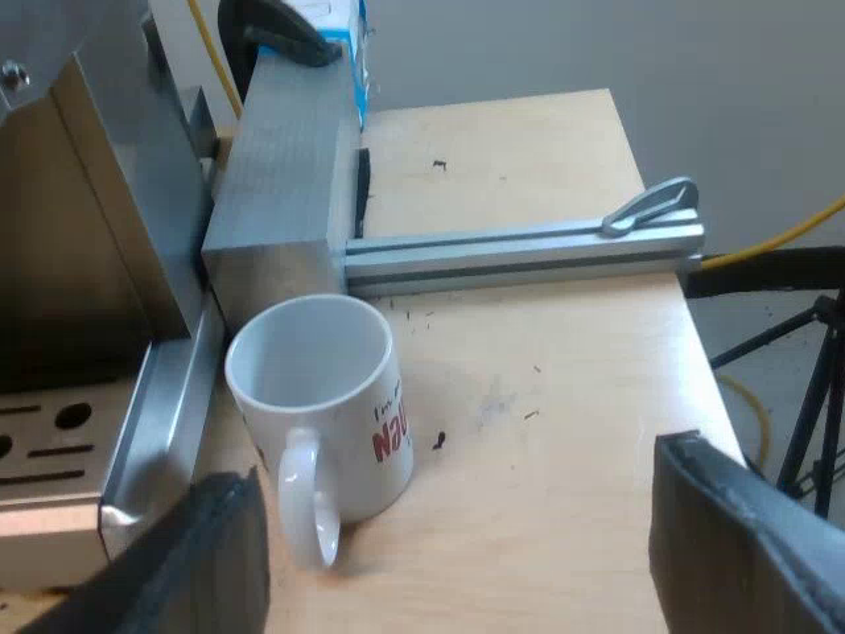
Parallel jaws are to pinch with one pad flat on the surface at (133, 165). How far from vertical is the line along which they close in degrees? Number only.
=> 88
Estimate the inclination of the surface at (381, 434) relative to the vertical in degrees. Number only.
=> 1
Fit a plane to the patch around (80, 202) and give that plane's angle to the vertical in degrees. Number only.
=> 2
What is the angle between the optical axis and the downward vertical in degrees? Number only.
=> 48
